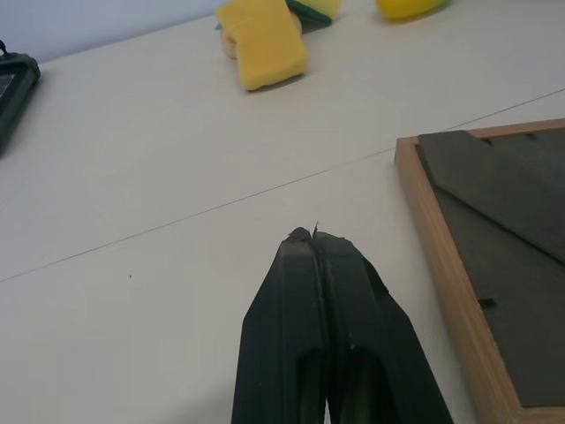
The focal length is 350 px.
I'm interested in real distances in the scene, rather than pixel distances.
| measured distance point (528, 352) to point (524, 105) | 21.9 centimetres |
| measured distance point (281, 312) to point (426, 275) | 14.6 centimetres |
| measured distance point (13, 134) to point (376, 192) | 37.7 centimetres |
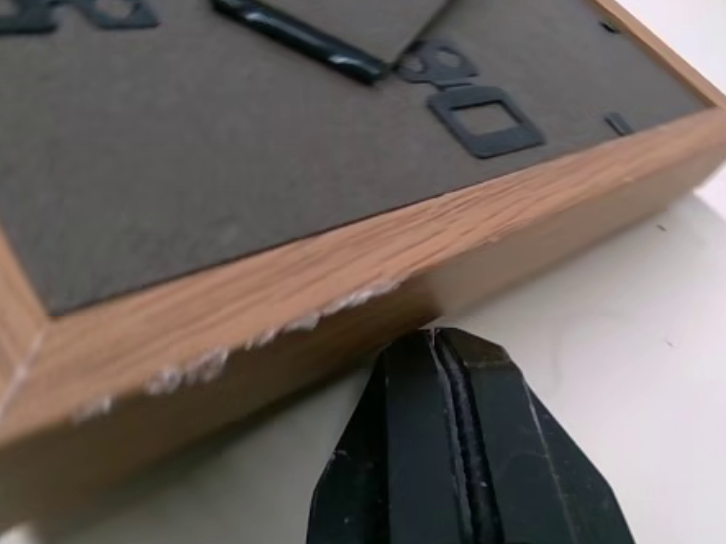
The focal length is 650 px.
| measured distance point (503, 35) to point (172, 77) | 7.7 centimetres |
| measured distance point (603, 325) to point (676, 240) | 4.8 centimetres |
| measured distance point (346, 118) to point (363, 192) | 1.6 centimetres |
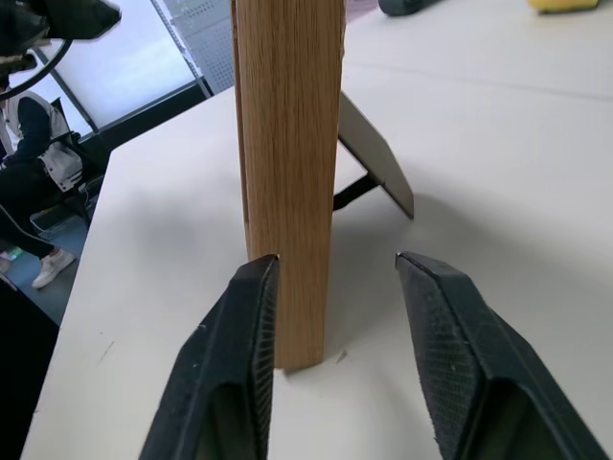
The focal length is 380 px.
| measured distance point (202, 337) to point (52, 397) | 24.2 centimetres |
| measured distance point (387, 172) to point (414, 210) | 3.8 centimetres |
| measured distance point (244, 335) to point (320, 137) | 7.5 centimetres |
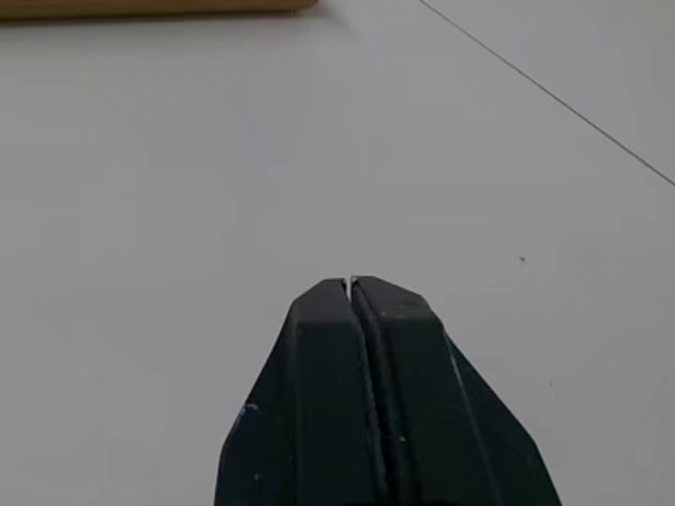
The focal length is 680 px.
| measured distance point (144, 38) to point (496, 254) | 14.7 centimetres |
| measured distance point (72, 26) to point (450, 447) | 22.5 centimetres |
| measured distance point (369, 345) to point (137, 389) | 8.5 centimetres |
